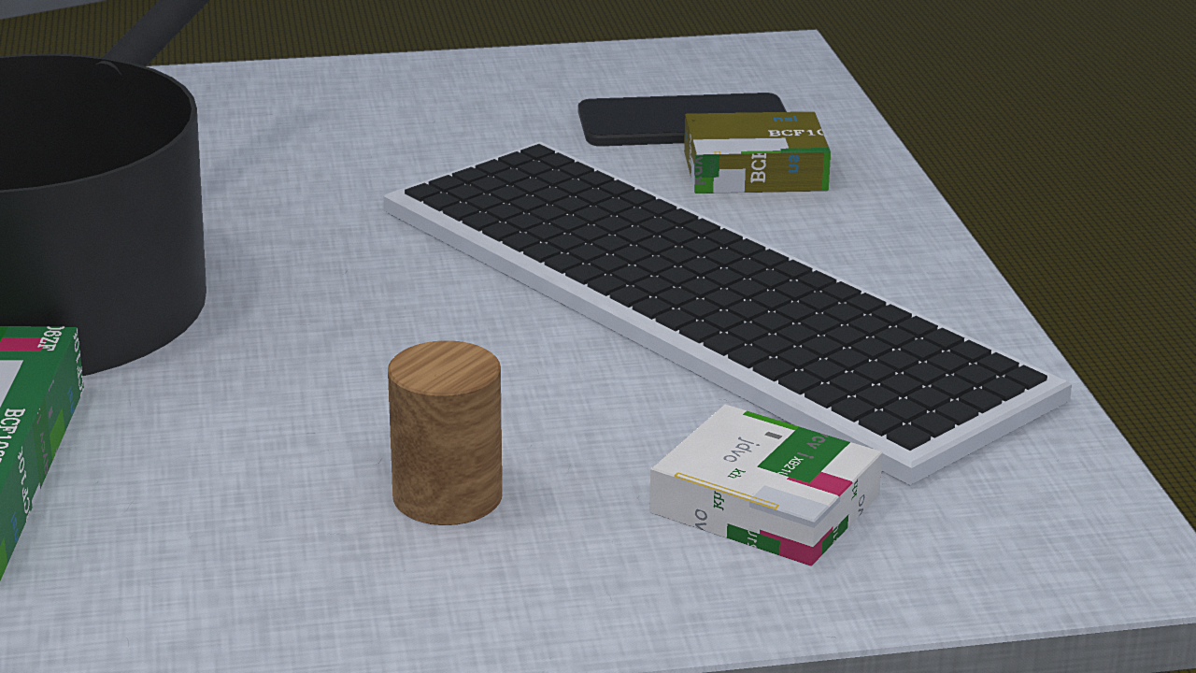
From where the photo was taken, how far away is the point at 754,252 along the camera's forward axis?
1334mm

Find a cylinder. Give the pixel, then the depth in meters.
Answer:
[446,432], 1.073 meters

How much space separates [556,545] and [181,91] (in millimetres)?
385

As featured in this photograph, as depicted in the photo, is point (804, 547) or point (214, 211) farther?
point (214, 211)

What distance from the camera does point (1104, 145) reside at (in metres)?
3.198

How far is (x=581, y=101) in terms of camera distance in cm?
156.2

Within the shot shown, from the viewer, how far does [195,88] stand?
1.599 metres

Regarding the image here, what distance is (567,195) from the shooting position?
1.403 metres

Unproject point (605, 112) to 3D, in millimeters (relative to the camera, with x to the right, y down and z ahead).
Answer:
(5, -153, 1544)

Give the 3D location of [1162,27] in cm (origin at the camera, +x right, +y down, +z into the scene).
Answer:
(90.8, -49.7, 362.6)

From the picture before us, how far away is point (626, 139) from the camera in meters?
1.512

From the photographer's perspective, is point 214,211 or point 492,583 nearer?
point 492,583

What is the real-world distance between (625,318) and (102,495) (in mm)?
313

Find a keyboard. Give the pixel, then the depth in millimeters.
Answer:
(733, 308), 1268 millimeters

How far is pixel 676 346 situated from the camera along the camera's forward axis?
4.063 feet

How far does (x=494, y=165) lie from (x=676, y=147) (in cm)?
14.0

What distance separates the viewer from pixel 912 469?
3.703ft

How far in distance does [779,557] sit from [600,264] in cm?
29.5

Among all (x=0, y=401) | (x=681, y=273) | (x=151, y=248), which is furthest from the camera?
(x=681, y=273)
